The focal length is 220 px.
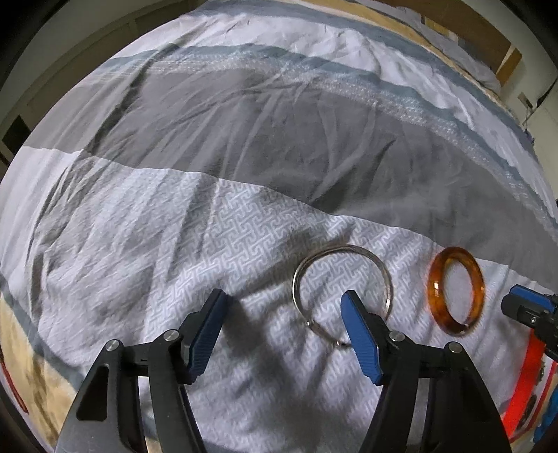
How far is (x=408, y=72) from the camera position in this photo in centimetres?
27.7

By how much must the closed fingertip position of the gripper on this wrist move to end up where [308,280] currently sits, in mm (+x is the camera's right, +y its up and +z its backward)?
(15, 8, 0)

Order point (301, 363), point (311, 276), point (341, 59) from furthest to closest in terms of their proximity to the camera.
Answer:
point (341, 59) → point (311, 276) → point (301, 363)

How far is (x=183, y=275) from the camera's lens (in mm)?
120

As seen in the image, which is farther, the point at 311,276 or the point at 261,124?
the point at 261,124

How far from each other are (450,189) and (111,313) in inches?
12.25

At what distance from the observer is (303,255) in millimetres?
134

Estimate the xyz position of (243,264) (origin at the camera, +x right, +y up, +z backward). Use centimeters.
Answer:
(-2.4, -1.6, -12.5)

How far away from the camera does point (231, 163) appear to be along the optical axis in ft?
0.483

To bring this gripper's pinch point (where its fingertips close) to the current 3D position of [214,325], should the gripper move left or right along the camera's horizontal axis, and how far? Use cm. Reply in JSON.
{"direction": "left", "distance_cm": 3.2}

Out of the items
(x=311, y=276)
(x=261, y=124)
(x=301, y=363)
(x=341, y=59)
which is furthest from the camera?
(x=341, y=59)

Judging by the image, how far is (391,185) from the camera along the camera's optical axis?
162 mm

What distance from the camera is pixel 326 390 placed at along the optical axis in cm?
10.8

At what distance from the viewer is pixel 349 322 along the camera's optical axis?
0.100 m

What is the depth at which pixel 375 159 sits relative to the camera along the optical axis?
0.554ft

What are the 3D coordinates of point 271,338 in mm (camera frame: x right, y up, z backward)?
(-7, -59, -114)

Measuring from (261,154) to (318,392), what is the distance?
0.169 meters

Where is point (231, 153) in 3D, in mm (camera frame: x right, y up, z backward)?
(-39, 63, -150)

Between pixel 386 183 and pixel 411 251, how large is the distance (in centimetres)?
5.9

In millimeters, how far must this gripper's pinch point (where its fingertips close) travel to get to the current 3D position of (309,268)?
23

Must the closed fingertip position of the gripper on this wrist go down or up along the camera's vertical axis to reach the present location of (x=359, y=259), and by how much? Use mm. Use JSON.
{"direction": "up", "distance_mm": 19}

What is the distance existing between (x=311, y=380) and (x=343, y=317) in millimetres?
45

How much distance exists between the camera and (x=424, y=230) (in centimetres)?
14.9

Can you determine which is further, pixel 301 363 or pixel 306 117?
pixel 306 117

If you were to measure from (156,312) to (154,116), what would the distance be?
183 millimetres

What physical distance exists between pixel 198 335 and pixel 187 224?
0.258 feet

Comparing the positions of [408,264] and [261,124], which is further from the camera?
[261,124]
